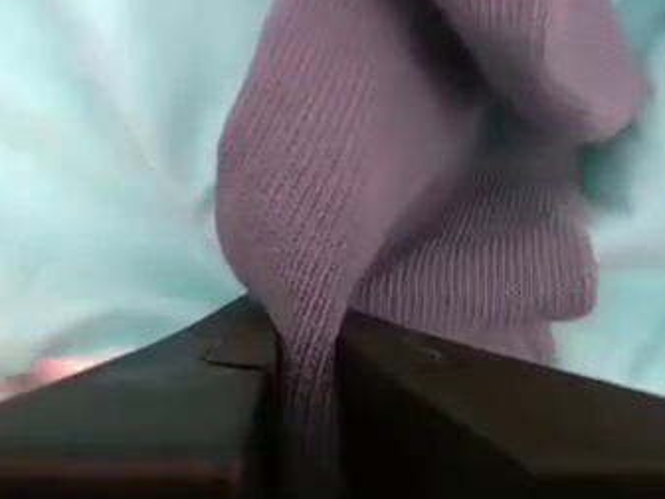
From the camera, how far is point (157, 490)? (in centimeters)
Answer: Close to 3.5 centimeters.
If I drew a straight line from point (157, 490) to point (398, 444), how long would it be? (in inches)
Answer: Roughly 1.4 inches in a straight line.
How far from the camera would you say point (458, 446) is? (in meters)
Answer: Approximately 0.056 meters.
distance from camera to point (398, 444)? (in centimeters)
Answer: Approximately 6.8 centimeters.
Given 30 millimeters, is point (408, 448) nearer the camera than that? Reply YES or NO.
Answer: NO
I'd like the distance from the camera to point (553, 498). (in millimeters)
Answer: Looks like 46 millimeters.
